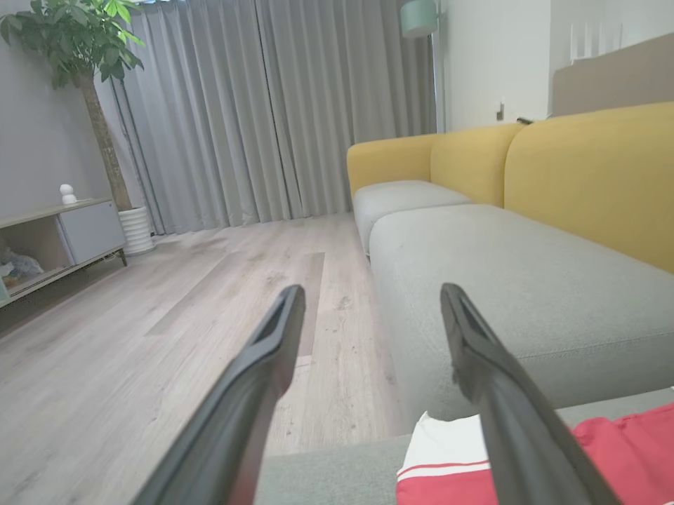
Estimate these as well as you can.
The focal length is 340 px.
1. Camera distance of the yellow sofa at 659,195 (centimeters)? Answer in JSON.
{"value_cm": 68}
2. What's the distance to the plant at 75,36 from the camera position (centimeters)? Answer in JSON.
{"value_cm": 235}
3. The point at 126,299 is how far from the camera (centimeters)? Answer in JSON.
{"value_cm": 193}
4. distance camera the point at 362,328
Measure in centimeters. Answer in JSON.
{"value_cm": 126}
